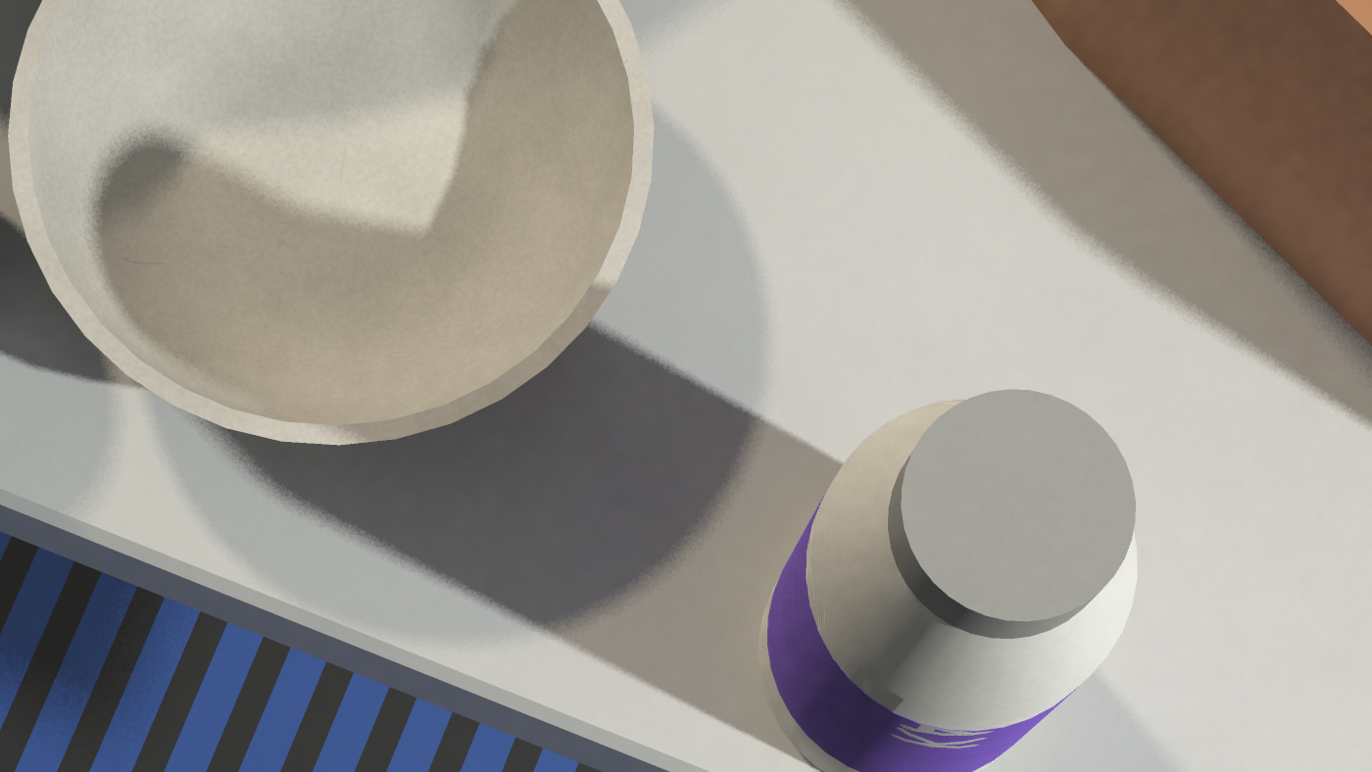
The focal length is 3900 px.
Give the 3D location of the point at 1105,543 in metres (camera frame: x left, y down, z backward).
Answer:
(-0.053, 0.020, -0.492)

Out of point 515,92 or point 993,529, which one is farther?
point 515,92

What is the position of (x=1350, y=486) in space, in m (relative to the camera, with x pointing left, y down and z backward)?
(-0.105, 0.016, -0.616)

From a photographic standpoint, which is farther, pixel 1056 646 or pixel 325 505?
pixel 325 505

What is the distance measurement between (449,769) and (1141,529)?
0.954 m

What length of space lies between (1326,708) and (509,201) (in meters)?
0.150

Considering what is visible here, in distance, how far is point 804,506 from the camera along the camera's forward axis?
60.8cm

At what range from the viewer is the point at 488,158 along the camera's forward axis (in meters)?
0.613

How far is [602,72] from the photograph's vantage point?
23.58 inches

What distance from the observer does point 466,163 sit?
612 millimetres

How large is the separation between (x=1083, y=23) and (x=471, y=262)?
10.4 cm

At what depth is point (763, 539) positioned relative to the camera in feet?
1.988

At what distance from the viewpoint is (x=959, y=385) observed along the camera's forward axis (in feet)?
2.015

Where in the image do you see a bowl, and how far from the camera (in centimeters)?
(331, 197), 60.9 centimeters

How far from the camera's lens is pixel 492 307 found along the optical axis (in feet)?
1.974

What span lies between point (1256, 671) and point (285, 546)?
0.152 m

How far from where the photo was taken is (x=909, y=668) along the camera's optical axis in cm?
51.6
